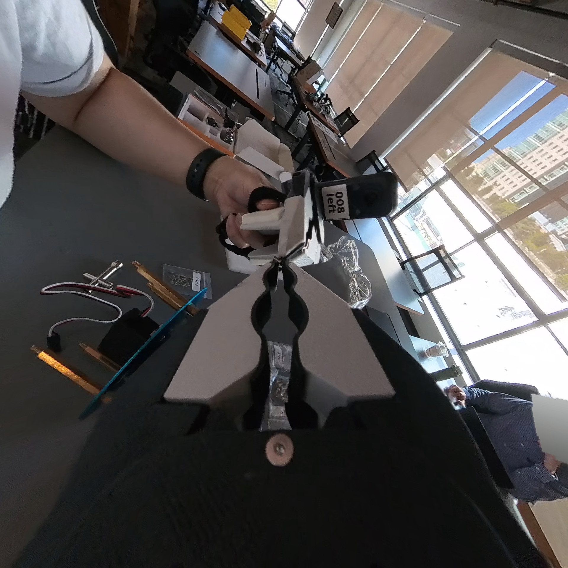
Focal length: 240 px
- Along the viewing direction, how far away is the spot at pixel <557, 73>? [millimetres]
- It's about 2739 millimetres away.
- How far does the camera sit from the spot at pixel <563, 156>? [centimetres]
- Looks like 269.3 centimetres.
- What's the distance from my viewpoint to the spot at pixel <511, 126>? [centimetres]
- Approximately 316.9 centimetres.
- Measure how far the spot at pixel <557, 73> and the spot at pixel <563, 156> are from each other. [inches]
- About 38.6 inches, straight-line.
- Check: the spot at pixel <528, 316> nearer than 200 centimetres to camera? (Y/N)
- N
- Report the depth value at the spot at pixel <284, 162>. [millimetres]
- About 1481 millimetres from the camera.
